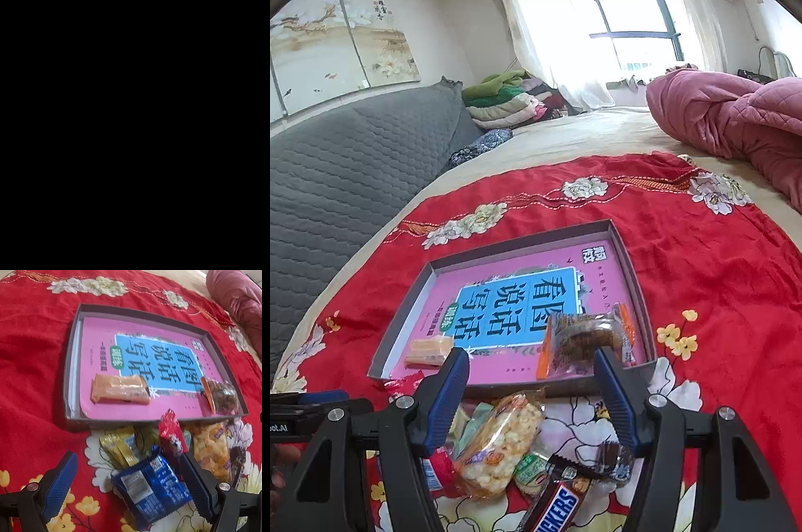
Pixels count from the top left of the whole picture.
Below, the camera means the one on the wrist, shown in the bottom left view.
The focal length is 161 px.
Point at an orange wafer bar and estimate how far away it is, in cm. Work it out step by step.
Position in the image: (120, 390)
Endpoints: (91, 388), (148, 389)
Apparent span = √((148 - 91)² + (389 - 388)²) = 57 px
Physical span ≈ 7.1 cm
Depth = focal length · physical span / apparent span = 161 · 7.1 / 57 = 20.1 cm
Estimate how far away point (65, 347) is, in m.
0.212
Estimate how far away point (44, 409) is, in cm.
17.1
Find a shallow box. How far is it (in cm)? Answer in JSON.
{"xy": [200, 358], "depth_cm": 31.0}
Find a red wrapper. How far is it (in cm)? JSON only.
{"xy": [171, 434], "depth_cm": 14.4}
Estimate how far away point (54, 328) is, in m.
0.218
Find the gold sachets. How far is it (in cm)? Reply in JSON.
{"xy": [119, 444], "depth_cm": 17.2}
